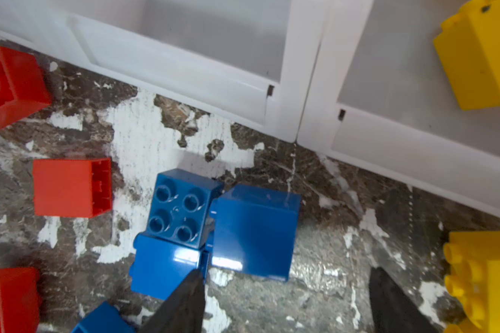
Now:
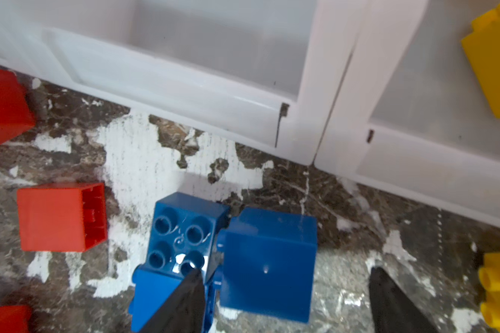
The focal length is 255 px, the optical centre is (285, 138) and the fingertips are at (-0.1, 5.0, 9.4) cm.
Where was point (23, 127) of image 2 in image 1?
[41, 105]
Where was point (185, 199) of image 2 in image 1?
[183, 174]
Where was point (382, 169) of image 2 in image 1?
[354, 144]
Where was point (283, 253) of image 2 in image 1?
[266, 220]
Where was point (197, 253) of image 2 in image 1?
[193, 220]
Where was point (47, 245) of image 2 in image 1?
[57, 211]
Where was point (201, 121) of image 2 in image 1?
[200, 100]
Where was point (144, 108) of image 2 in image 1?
[150, 88]
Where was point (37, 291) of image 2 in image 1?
[46, 256]
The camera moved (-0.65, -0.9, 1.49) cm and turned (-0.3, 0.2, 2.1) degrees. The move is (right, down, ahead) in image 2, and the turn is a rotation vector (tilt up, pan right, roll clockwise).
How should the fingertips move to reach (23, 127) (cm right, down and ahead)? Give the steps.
Match in image 1: (41, 105)
Lens distortion: small
With the camera's turn undone = (41, 105) rotated by (0.3, -0.2, -2.1) degrees = (38, 113)
Shift in x = 38 - 23 = 15 px
Pixels from centre = 38 - 285 = -247 px
Depth = (focal length * move right - pixels from centre * move ahead) / shift = (255 * (-0.65) - (-247) * 1.49) / 15 = (-165.75 - (-368.03)) / 15 = 202.28 / 15 = 13.5 cm
Right of the camera = (x - centre x) * depth / focal length = (23 - 285) * 13.5 / 255 = -13.9 cm
Down from the camera = (y - centre y) * depth / focal length = (127 - 138) * 13.5 / 255 = -0.6 cm
From the fingertips = (right, down, depth) - fingertips = (-13.9, -0.6, 13.5) - (-0.1, 5.0, 9.4) = (-13.8, -5.6, 4.1) cm
Between the fingers? no
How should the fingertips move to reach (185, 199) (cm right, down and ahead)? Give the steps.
Match in image 1: (183, 174)
Lens distortion: small
With the camera's turn undone = (183, 174) rotated by (0.3, -0.2, -2.1) degrees = (183, 176)
Shift in y = 176 - 199 = -23 px
Pixels from centre = 176 - 138 = 38 px
Depth = (focal length * move down - pixels from centre * move ahead) / shift = (255 * (-0.9) - 38 * 1.49) / (-23) = (-229.5 - 56.62) / (-23) = -286.12 / (-23) = 12.4 cm
Right of the camera ≈ -4.9 cm
Down from the camera ≈ 2.8 cm
From the fingertips = (right, down, depth) - fingertips = (-4.9, 2.8, 12.4) - (-0.1, 5.0, 9.4) = (-4.8, -2.2, 3.0) cm
Between the fingers? no
